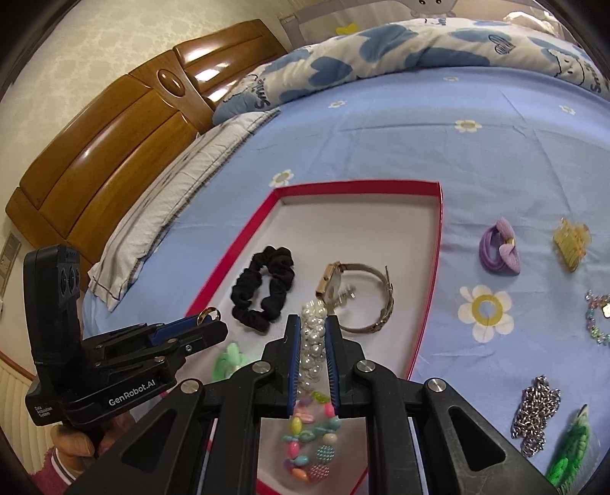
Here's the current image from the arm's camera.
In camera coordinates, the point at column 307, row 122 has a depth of 49.1 cm.
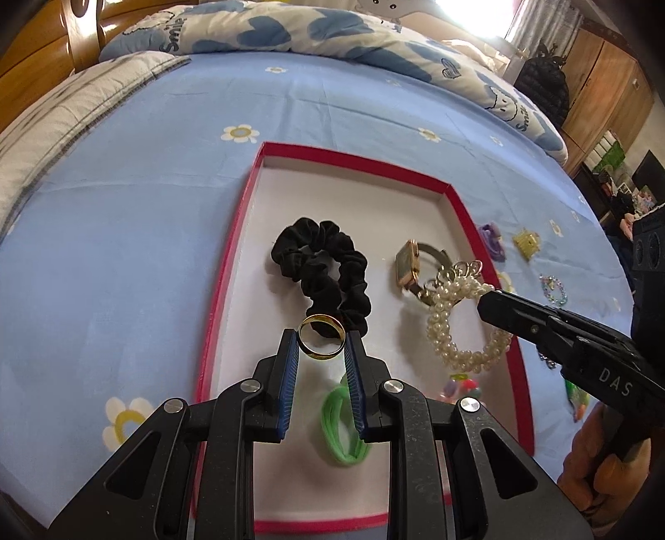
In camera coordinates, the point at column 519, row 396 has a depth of 13.3 cm.
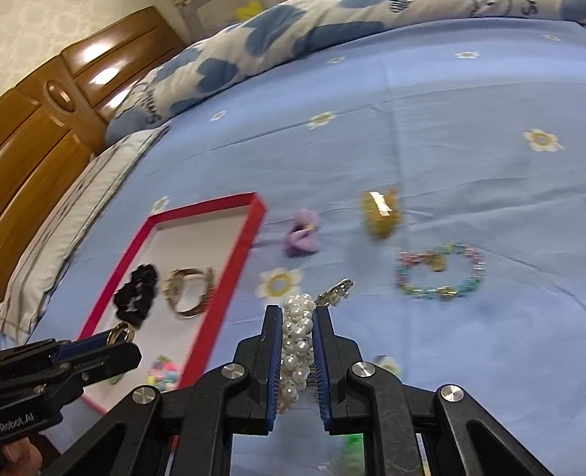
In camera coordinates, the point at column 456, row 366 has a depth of 15.6 cm.
